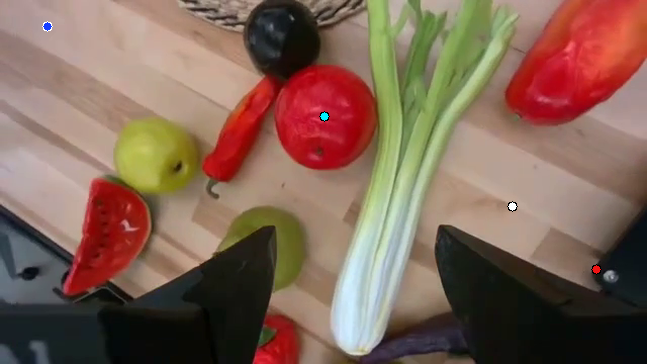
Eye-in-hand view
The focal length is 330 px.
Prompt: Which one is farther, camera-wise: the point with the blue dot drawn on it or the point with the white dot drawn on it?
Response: point with the blue dot drawn on it

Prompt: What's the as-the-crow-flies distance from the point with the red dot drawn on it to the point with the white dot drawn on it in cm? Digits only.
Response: 7.3

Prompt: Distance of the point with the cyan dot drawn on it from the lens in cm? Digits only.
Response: 23.5

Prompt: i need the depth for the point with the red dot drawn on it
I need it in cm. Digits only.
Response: 24.8

